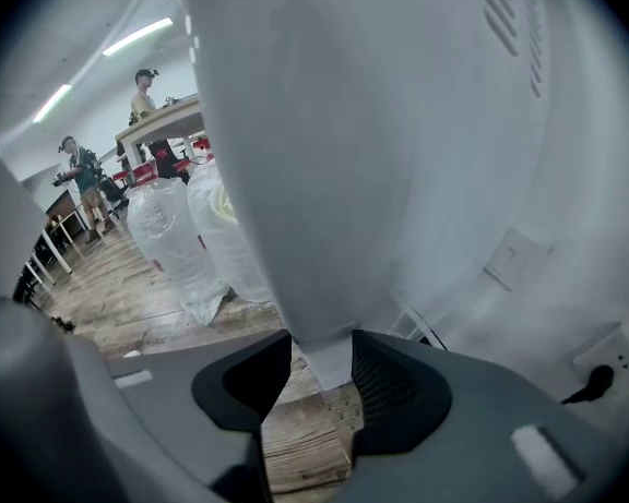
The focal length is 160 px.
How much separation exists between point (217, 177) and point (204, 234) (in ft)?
0.485

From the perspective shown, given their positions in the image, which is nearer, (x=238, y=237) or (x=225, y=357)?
(x=225, y=357)

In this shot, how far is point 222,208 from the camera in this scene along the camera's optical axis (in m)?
0.330

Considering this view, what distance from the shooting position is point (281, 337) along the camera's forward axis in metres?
0.083

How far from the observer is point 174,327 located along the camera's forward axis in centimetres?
47.4

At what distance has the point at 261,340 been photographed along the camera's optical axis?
7.5 cm

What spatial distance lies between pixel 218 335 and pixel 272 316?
0.188m

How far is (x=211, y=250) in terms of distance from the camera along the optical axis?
0.410 metres

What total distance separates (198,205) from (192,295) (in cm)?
36.1

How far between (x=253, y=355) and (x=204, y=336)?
0.563 m

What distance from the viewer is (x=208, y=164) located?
307 mm

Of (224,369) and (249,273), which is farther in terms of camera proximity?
(249,273)

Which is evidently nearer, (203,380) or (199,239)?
(203,380)

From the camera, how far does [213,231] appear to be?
363 millimetres

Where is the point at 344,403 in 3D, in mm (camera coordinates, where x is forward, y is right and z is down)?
(287, 64, 337)

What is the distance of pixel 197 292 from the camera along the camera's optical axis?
51.0cm

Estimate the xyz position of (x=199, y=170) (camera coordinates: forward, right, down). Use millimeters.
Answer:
(310, -262, -182)
